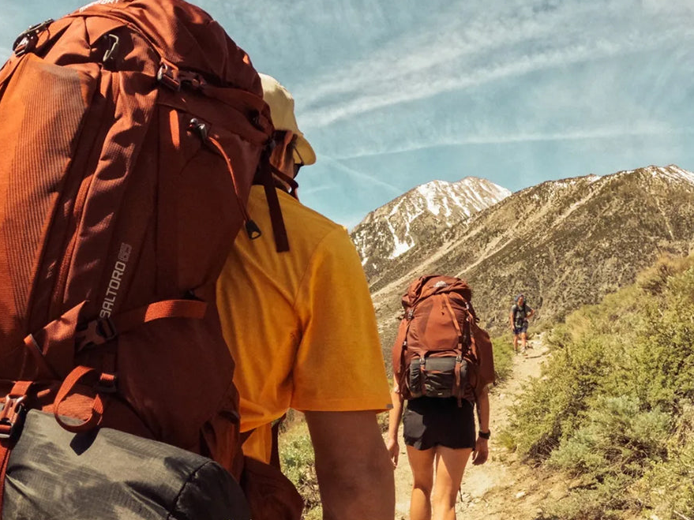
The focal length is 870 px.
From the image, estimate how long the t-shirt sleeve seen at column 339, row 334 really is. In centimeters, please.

My estimate is 22.4 centimeters.

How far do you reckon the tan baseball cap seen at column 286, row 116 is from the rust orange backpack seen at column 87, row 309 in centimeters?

approx 45.4 centimeters

